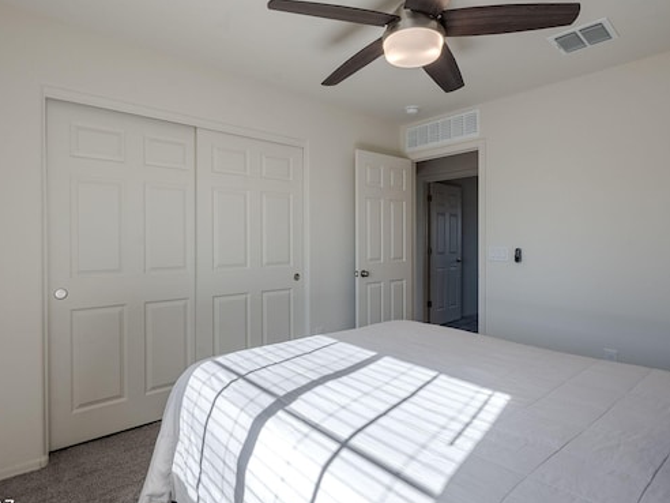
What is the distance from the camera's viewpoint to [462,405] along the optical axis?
48.0 inches

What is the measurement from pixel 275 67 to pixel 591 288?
2.87 metres

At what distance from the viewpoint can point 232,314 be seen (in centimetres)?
292

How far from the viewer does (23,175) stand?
6.66ft

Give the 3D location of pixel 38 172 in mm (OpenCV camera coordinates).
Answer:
(-1656, -443, 2070)

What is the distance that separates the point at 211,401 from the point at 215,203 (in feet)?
5.84

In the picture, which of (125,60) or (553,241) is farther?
(553,241)

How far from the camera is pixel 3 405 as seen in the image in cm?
199

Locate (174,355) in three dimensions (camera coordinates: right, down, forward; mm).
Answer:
(-1138, 732, 2675)

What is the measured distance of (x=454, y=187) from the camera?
5.76m

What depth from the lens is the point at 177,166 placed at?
8.70 feet

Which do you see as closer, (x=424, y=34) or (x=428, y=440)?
(x=428, y=440)

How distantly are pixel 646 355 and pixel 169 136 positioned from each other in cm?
366

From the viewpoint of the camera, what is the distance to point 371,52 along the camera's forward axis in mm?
1838

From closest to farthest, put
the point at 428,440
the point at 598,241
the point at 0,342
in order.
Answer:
1. the point at 428,440
2. the point at 0,342
3. the point at 598,241

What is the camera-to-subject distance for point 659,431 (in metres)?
1.07

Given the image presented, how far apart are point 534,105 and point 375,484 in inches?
128

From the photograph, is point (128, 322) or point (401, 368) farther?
point (128, 322)

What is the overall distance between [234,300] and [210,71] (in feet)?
5.65

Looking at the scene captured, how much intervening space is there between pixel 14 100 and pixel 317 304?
2478 mm

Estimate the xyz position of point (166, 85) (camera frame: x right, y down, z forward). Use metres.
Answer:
(-1.15, -1.14, 2.52)

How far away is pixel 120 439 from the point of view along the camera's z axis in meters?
2.38

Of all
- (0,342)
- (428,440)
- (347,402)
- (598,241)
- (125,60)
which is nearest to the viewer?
(428,440)
